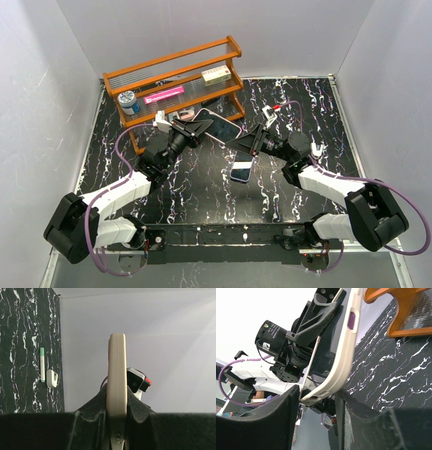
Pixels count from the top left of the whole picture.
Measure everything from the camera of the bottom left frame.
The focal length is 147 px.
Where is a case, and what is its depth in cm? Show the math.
Pixel: (116, 362)
Opposite edges: (106, 391), (126, 391)
Span in pixels = 126 - 106 = 20 px
Real span ≈ 1.3 cm
Depth = focal length × real span / span in pixels = 147 × 1.3 / 20 = 9.6 cm
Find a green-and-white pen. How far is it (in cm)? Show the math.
Pixel: (42, 364)
Opposite edges: (41, 347), (42, 382)
Span in pixels = √((42 - 41)² + (382 - 347)²) = 35 px
Real span ≈ 12.4 cm
Depth = focal length × real span / span in pixels = 147 × 12.4 / 35 = 52.1 cm
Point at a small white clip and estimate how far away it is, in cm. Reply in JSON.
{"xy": [51, 378], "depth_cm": 54.3}
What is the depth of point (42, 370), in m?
0.510
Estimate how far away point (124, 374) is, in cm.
9.9
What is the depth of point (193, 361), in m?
0.760
